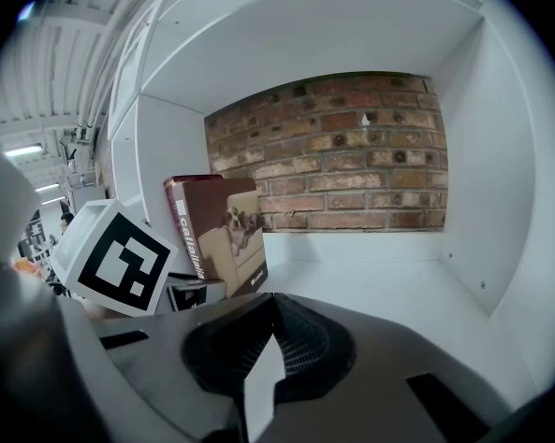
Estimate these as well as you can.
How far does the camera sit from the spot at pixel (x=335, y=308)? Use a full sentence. The camera sees the spot at pixel (x=335, y=308) at a depth of 3 inches.
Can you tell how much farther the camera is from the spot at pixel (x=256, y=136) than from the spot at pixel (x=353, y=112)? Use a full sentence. The distance from the camera to the spot at pixel (x=256, y=136) exceeds that to the spot at pixel (x=353, y=112) by 4 inches.
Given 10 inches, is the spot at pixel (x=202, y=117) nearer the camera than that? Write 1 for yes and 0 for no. 0
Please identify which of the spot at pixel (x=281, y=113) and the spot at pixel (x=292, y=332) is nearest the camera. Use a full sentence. The spot at pixel (x=281, y=113) and the spot at pixel (x=292, y=332) differ in depth, and the closer of them is the spot at pixel (x=292, y=332).
